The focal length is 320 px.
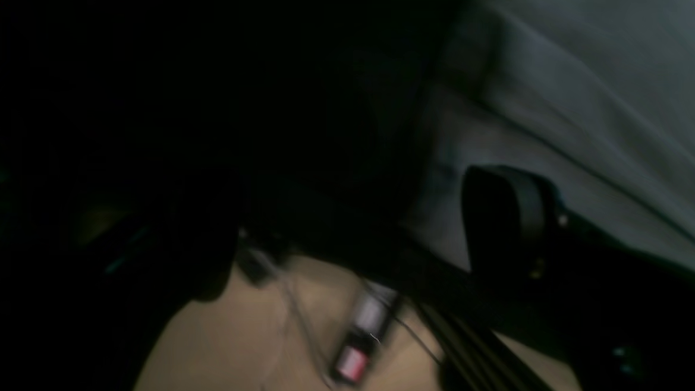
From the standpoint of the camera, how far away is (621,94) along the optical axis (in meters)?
0.148

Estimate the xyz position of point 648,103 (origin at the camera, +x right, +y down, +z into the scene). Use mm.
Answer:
(146, -45, 150)

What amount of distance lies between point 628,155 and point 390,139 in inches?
4.71

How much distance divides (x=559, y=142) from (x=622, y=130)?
0.034 meters

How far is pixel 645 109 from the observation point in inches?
5.91

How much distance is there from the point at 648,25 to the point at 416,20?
115 millimetres

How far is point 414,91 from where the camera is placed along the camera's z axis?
13.9 centimetres

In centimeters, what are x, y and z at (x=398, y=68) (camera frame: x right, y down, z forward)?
(2.2, -5.4, 13.7)

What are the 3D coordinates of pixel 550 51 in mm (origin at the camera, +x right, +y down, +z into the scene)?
(91, -65, 143)

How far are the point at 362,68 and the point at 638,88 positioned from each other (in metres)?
0.134

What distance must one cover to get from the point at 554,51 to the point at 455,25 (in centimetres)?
4.8

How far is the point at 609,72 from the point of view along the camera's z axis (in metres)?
0.146

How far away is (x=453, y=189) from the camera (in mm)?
127

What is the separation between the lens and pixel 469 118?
0.143 m

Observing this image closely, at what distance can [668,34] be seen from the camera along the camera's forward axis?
5.83 inches

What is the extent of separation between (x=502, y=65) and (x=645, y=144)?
85 mm

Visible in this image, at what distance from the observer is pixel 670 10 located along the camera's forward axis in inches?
5.80

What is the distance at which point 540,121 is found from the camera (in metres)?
0.146
